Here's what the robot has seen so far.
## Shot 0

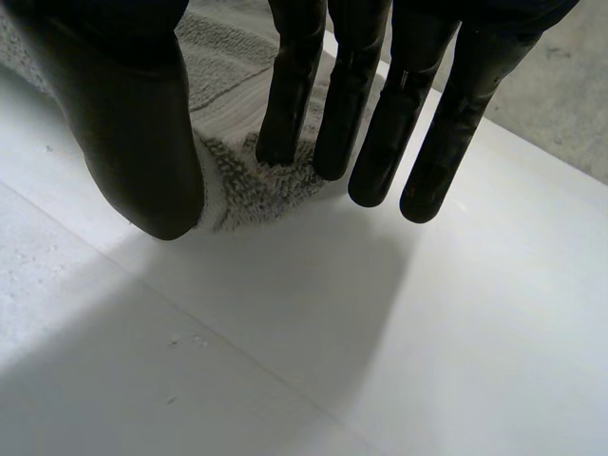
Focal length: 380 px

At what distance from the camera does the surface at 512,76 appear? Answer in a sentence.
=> Along the camera's viewing axis, the surface at 512,76 is 50.8 cm out.
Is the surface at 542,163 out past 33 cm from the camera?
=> yep
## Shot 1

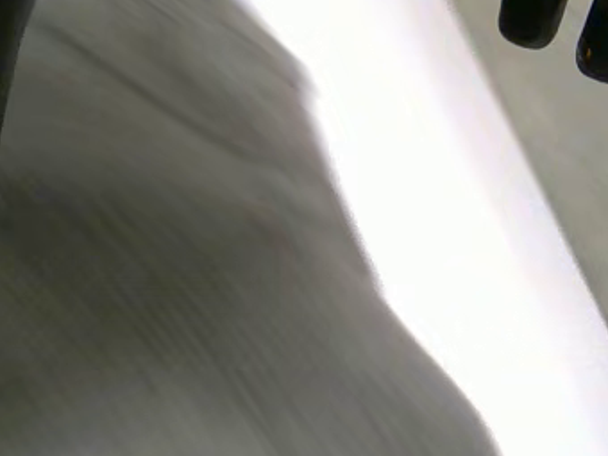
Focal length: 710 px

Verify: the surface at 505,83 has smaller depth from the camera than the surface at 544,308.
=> nope
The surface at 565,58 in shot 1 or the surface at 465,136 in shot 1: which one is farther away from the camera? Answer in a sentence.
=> Of the two, the surface at 565,58 in shot 1 and the surface at 465,136 in shot 1, the farther is the surface at 565,58 in shot 1.
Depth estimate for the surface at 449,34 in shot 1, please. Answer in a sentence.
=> The surface at 449,34 in shot 1 appears at a camera distance of 64.5 cm.
